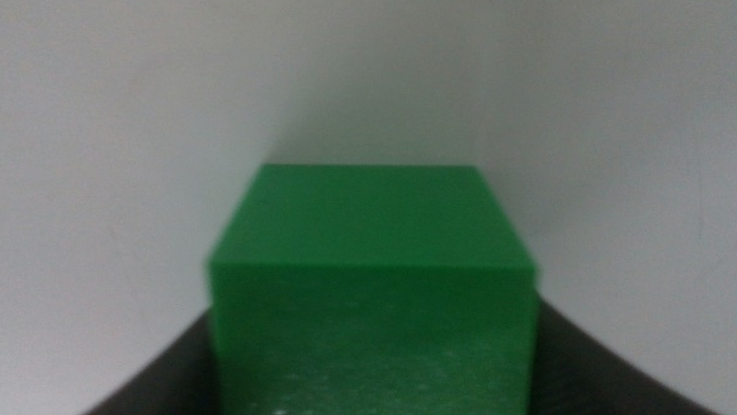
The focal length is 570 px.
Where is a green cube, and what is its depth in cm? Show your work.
Location: (372, 265)
Endpoints: (212, 293), (535, 293)
Size in the image = 535 - 212 = 323 px
Physical size ≈ 5.2 cm
Distance from the camera = focal length · physical size / size in the image = 570 · 5.2 / 323 = 9.2 cm
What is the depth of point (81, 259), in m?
0.14
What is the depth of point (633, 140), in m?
0.13
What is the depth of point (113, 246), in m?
0.14
